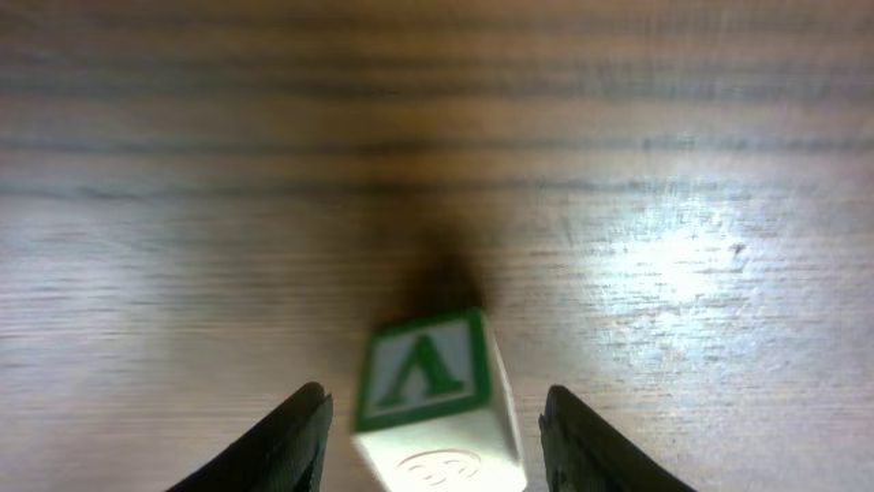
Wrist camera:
**How far am I from the block located at (x=434, y=429), measured at the fingertips? Tell me briefly.**
The block located at (x=434, y=429) is 12 mm away.

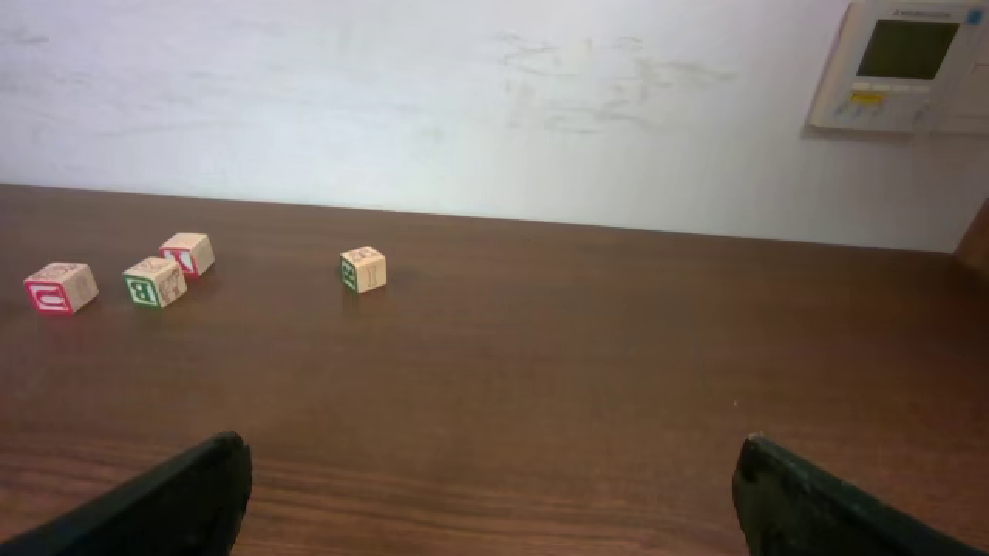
**How far am I from the pale wooden block located at (x=362, y=261), measured at the fingertips? Tell me briefly.**
The pale wooden block located at (x=362, y=261) is 379 mm away.

